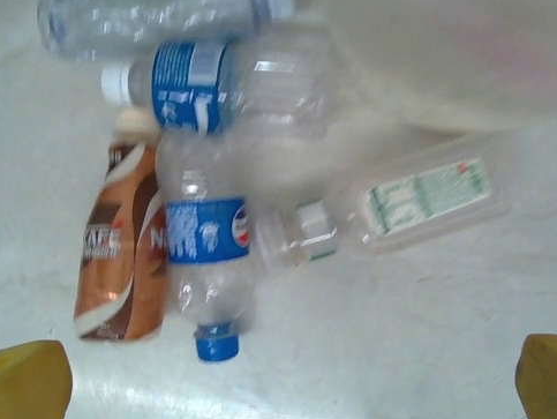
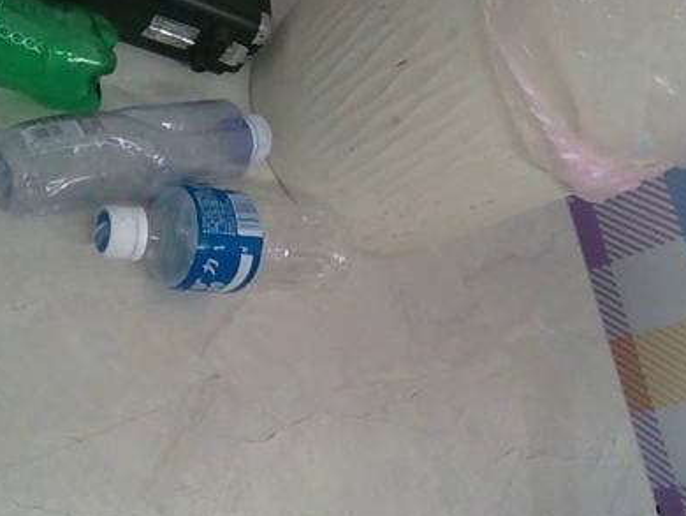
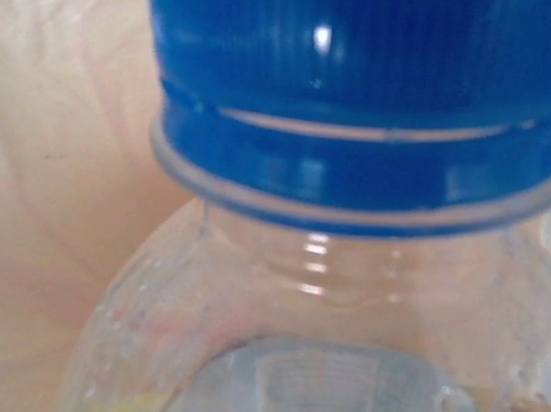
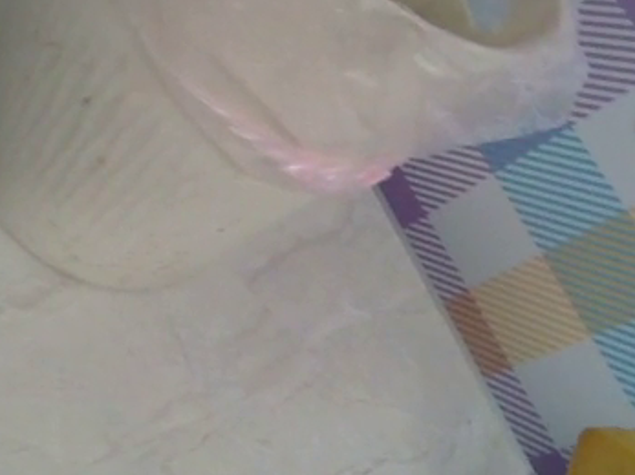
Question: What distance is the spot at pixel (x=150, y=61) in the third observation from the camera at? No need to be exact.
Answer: 0.26 metres

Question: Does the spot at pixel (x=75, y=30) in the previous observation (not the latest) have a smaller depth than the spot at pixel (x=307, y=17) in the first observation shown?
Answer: yep

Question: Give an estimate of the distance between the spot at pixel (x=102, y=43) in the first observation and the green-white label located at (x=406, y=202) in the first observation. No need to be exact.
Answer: 0.24 metres

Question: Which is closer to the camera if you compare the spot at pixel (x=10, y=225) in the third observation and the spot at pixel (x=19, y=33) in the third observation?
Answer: the spot at pixel (x=19, y=33) in the third observation

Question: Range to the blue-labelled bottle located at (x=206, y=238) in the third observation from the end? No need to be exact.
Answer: 0.39 metres

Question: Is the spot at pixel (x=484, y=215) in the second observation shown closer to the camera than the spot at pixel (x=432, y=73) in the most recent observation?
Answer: nope

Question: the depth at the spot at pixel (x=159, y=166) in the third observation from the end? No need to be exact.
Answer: 0.40 metres

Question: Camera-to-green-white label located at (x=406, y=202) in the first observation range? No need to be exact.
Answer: 0.28 metres

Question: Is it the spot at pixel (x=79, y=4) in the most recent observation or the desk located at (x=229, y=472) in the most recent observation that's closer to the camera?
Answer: the spot at pixel (x=79, y=4) in the most recent observation

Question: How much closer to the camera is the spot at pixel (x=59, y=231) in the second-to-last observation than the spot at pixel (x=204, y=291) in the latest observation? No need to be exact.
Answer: 0.24 metres

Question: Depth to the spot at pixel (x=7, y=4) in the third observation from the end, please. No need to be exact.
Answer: 0.36 metres

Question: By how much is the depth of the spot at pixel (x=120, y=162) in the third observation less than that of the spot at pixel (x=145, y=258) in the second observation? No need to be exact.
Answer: 0.11 metres

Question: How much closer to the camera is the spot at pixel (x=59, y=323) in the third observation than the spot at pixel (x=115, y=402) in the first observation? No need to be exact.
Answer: 0.07 metres

